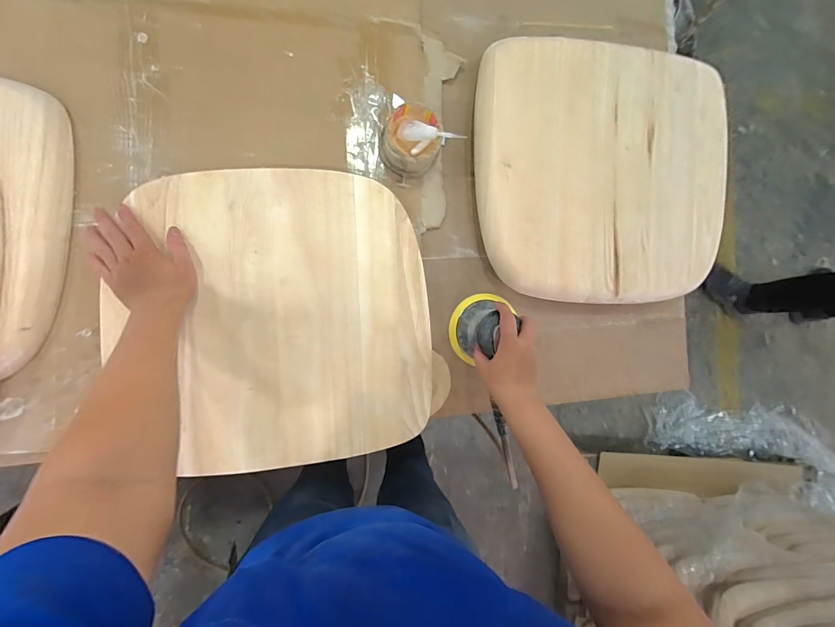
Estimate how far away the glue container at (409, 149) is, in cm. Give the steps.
Endpoints: (410, 103), (410, 177)
True size ~ 11.2 cm
Size in pixels = 177 - 103 = 74 px
Focal length ~ 350 px
Depth = focal length * true size / size in pixels = 350 * 11.2 / 74 = 53.0 cm
